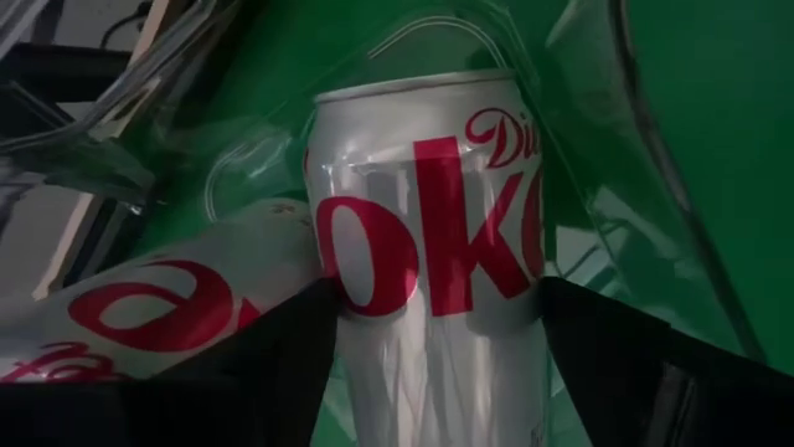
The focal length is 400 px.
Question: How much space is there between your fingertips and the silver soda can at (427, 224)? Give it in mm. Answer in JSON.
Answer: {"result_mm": 29}

